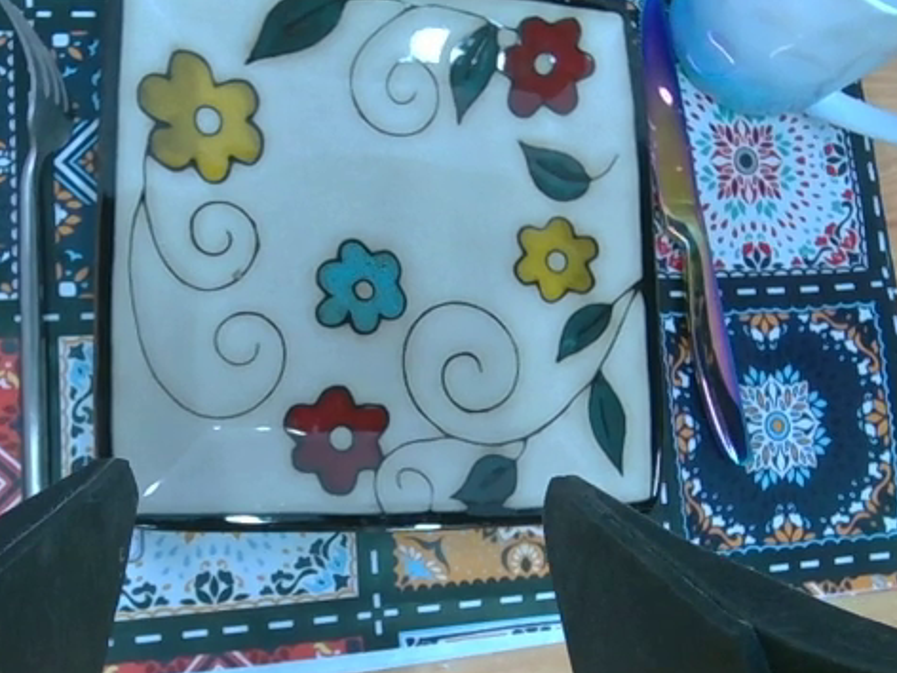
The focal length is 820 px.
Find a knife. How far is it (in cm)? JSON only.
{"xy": [690, 265], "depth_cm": 34.5}
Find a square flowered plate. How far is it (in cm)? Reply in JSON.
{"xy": [379, 234], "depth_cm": 31.5}
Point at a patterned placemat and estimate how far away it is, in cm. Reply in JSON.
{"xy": [814, 398], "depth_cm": 35.0}
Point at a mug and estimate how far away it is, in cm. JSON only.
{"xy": [829, 8], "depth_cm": 28.4}
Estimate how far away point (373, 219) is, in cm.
31.6
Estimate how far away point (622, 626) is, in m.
0.108
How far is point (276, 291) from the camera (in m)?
0.305
